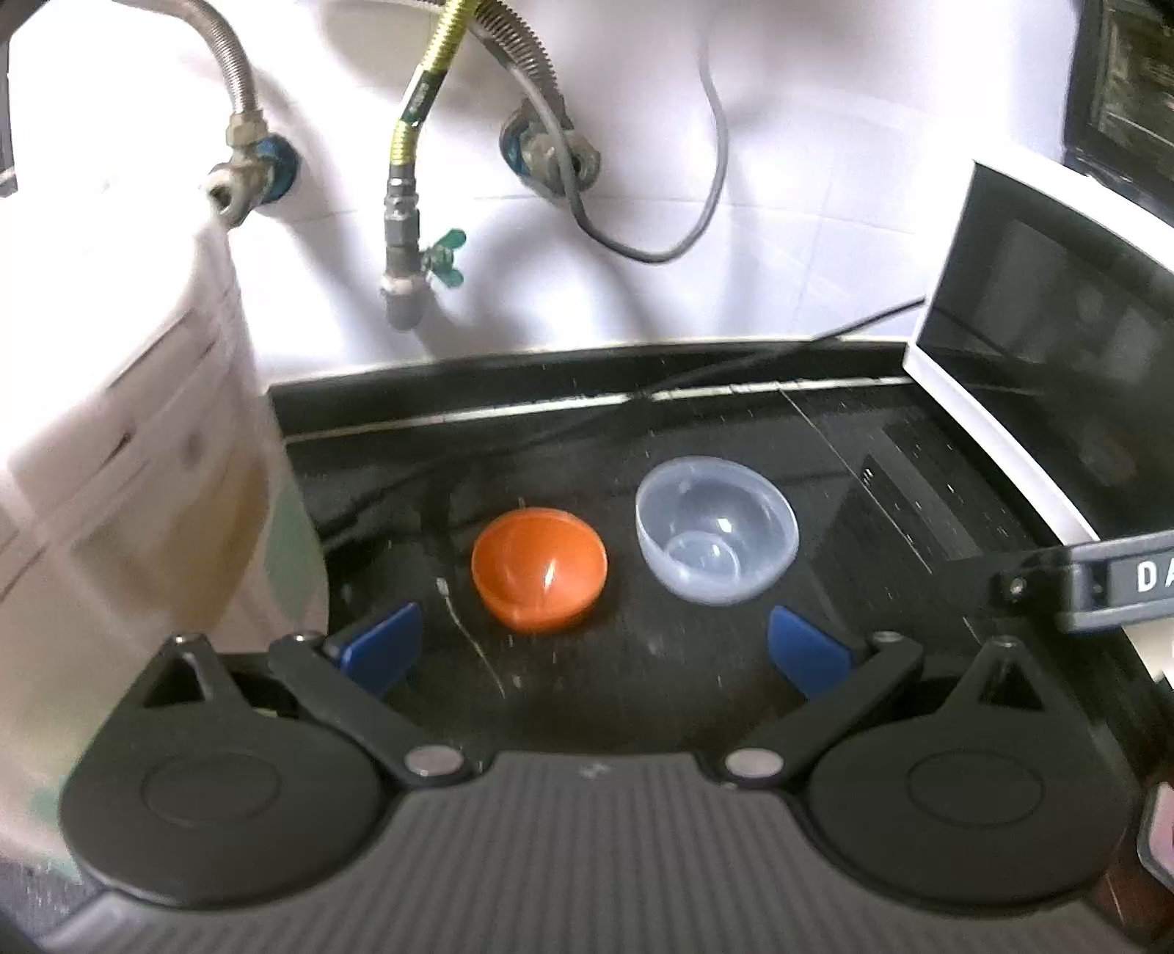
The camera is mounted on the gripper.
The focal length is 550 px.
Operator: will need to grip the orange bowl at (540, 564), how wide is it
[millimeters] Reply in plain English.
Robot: The breadth of the orange bowl at (540, 564) is about 64 millimeters.
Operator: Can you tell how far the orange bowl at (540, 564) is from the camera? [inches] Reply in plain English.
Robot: The distance from the camera to the orange bowl at (540, 564) is 11.2 inches.
